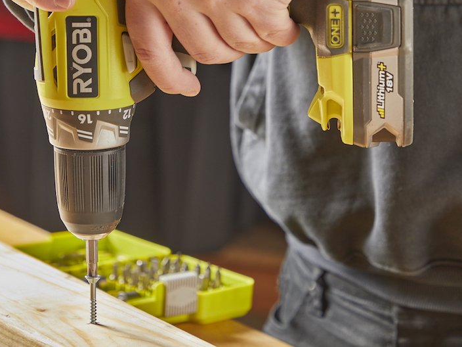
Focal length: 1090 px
From where the camera stands, is the cordless drill located at (94, 96) or the screwdriver bit set closer?
The cordless drill is in front.

How long would the screwdriver bit set be if I held it up to a ruler, in mm?
Probably 164 mm.

